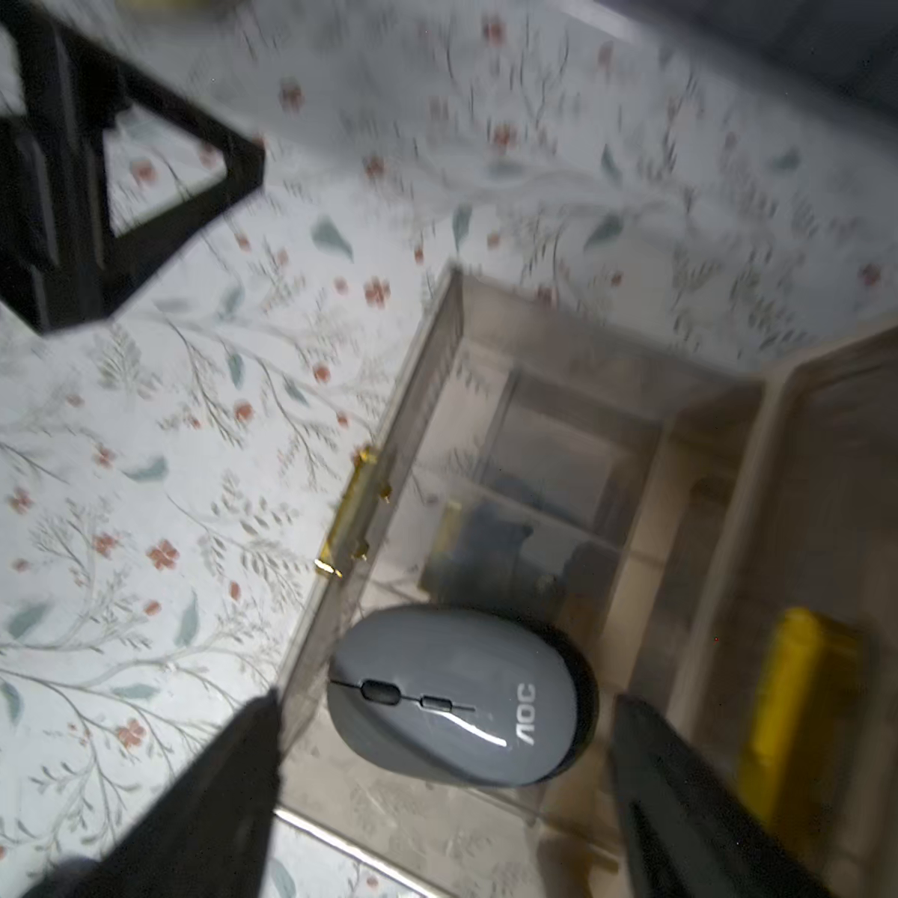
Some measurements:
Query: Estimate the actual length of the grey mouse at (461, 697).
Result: I'd guess 10.7 cm.
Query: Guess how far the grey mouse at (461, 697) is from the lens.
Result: That's 19.7 cm.
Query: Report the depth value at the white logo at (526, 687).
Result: The camera is 19.7 cm from the white logo at (526, 687).
